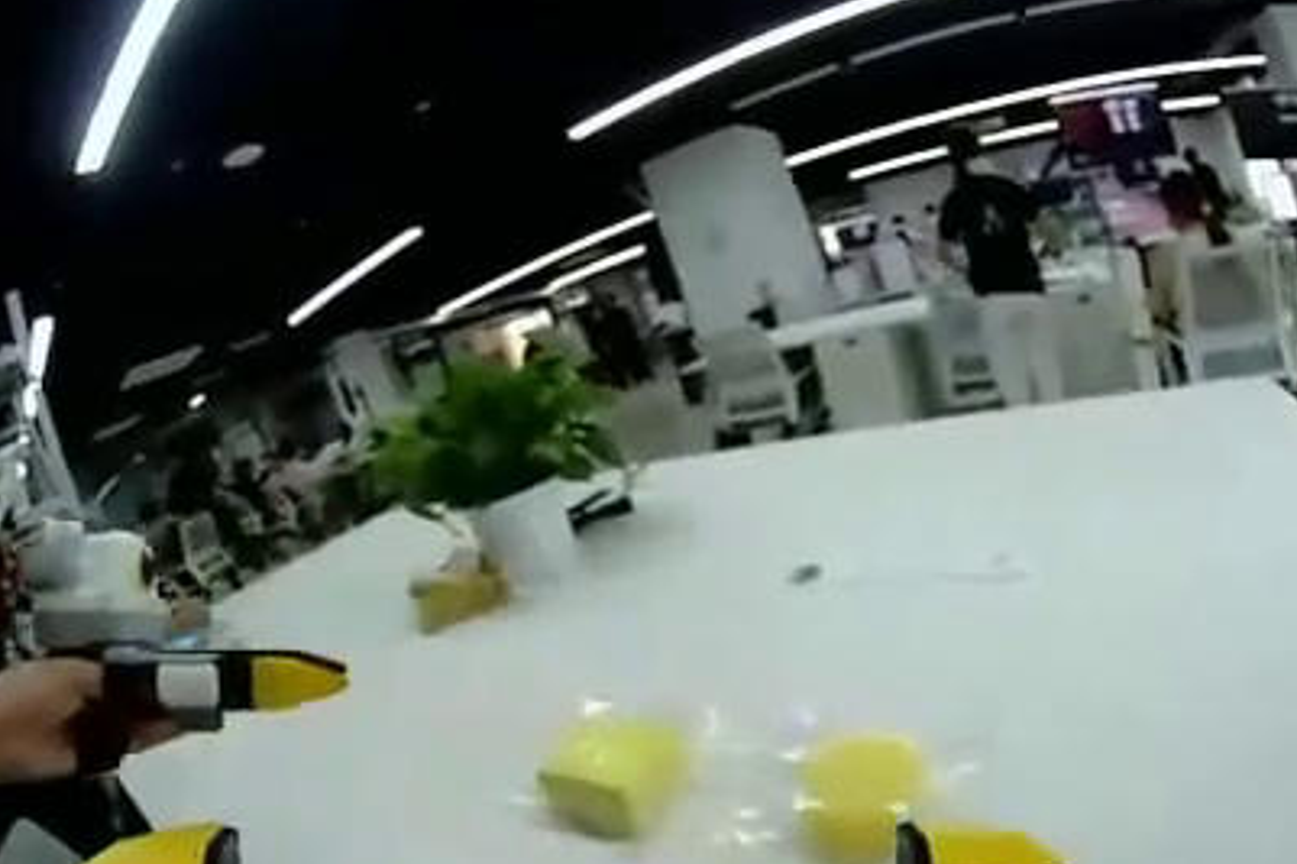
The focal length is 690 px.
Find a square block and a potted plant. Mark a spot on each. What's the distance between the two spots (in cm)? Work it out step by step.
Square block: at (616, 768), depth ≈ 42.1 cm
Potted plant: at (499, 435), depth ≈ 92.6 cm
Gap in the image plane ≈ 31.2 cm
Depth gap = 92.6 − 42.1 = 50.5 cm
Total distance = √(gap in the image plane² + depth gap²) = √(31.2² + 50.5²) = 59.4 cm
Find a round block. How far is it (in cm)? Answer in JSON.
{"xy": [855, 791], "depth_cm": 32.3}
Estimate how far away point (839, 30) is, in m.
3.778
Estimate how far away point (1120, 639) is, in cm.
36.8
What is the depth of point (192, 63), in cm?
225.1
